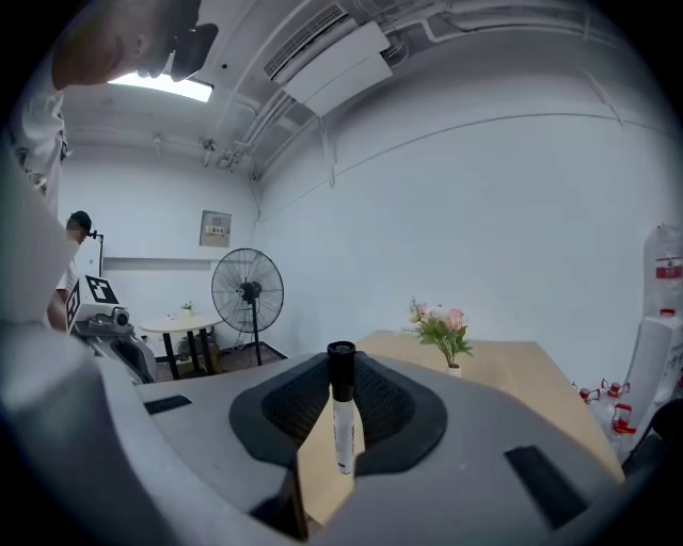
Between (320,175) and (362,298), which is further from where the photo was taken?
(320,175)

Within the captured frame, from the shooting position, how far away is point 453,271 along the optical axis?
0.826 metres

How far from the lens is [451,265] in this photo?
2.724ft

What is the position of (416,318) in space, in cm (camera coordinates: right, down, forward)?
(20.2, 12.7, 40.8)

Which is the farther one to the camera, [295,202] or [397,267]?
[295,202]

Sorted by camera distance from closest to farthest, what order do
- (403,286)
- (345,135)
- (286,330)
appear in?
(403,286) < (345,135) < (286,330)

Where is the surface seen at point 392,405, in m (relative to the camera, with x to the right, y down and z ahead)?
(0.024, 0.066, 0.064)

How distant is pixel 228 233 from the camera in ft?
7.055

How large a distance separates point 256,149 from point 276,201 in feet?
2.970

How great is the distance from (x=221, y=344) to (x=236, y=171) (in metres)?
2.792

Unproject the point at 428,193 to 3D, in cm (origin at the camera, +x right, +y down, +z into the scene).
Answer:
(55.1, -50.6, 90.6)

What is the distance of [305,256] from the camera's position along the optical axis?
1648mm

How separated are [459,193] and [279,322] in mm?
2304

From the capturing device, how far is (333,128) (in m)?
1.454

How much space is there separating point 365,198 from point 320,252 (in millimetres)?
631

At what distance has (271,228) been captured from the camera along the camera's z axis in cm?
216.8

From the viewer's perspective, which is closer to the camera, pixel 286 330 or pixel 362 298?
pixel 362 298

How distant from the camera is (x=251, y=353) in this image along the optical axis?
2095 mm

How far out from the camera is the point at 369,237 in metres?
1.179

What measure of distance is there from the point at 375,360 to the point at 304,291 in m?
1.625

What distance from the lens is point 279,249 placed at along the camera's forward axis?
6.601 feet

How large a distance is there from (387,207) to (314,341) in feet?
4.661

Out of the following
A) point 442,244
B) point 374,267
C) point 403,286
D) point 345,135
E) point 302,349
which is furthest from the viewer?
point 302,349
